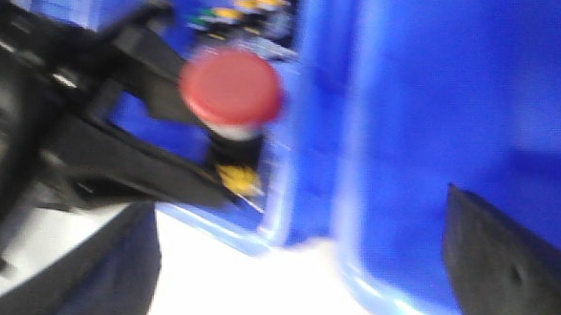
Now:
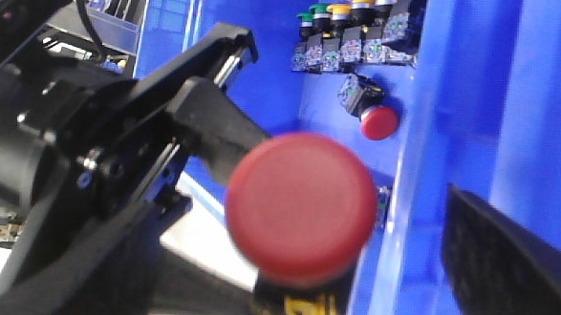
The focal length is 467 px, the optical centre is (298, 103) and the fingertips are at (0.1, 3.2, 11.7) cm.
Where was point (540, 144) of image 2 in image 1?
[380, 77]
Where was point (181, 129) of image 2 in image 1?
[125, 66]
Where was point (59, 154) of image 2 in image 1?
[37, 72]
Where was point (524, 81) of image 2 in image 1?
[370, 35]
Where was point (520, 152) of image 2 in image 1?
[369, 81]
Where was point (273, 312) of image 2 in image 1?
[208, 172]
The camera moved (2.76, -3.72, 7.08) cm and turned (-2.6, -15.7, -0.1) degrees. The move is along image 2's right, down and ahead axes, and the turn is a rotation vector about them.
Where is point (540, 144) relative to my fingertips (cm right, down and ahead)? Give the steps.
Match in image 1: (380, 77)
Lens distortion: small
With the camera's turn undone = (380, 77) rotated by (2.6, 15.7, 0.1) degrees = (523, 52)
Disparity in y = 52 - 144 = -92 px
Pixels from centre = 52 - 103 = -51 px
Depth = (focal length × move down - pixels from centre × move ahead) / disparity = (467 × (-3.72) - (-51) × 7.08) / (-92) = (-1737.24 - (-361.08)) / (-92) = -1376.16 / (-92) = 15.0 cm
Right of the camera = (x - centre x) × depth / focal length = (540 - 298) × 15.0 / 467 = 7.8 cm
Down from the camera = (y - centre y) × depth / focal length = (144 - 103) × 15.0 / 467 = 1.3 cm
From the fingertips = (right, down, depth) - fingertips = (7.8, 1.3, 15.0) - (0.1, 3.2, 11.7) = (7.7, -1.9, 3.3) cm
Would closing now pinch that exact spot? no
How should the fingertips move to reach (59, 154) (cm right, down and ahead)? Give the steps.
Match in image 1: (37, 72)
Lens distortion: small
With the camera's turn undone = (37, 72) rotated by (2.6, 15.7, 0.1) degrees = (185, 54)
Disparity in x = 185 - 59 = 126 px
Pixels from centre = 185 - 298 = -113 px
Depth = (focal length × move right - pixels from centre × move ahead) / disparity = (467 × 2.76 - (-113) × 7.08) / 126 = (1288.92 - (-800.04)) / 126 = 2088.96 / 126 = 16.6 cm
Right of the camera = (x - centre x) × depth / focal length = (59 - 298) × 16.6 / 467 = -8.5 cm
Down from the camera = (y - centre y) × depth / focal length = (154 - 103) × 16.6 / 467 = 1.8 cm
From the fingertips = (right, down, depth) - fingertips = (-8.5, 1.8, 16.6) - (0.1, 3.2, 11.7) = (-8.6, -1.4, 4.9) cm
Would closing now pinch that exact spot? no
